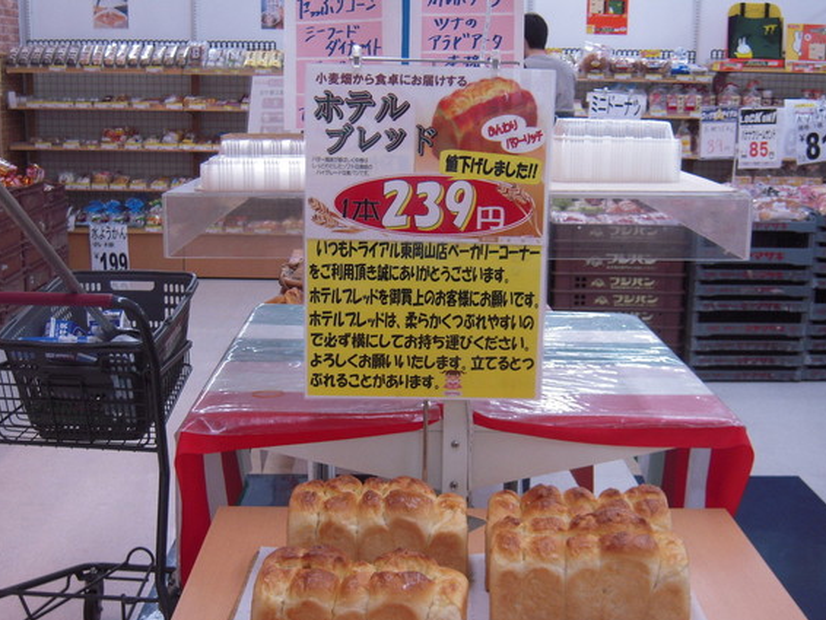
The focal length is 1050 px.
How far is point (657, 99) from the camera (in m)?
8.414
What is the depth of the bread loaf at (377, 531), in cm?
180.6
